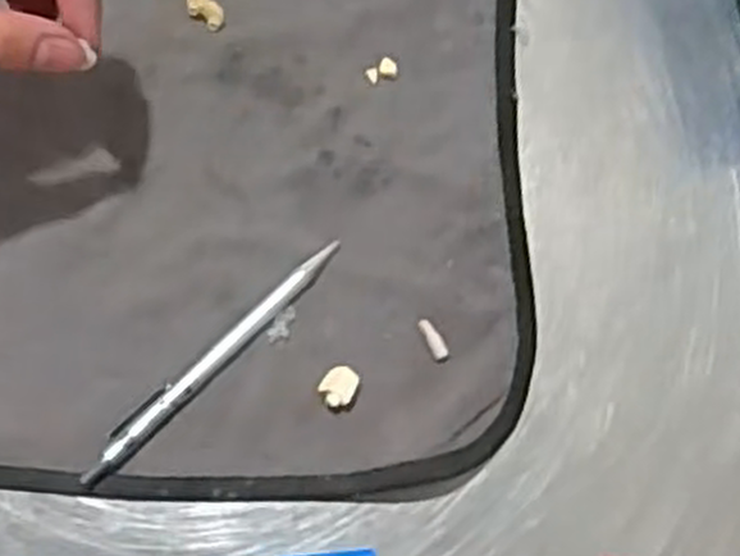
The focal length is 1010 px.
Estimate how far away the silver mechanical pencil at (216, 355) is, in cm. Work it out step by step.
Opposite edges: (80, 484), (334, 240)
Actual size across the line of sight ≈ 14.0 cm
Size in the image = √((334 − 80)² + (484 − 240)²) = 352 px
Distance = focal length × actual size ÷ size in the image = 1010 × 14.0 ÷ 352 = 40.2 cm
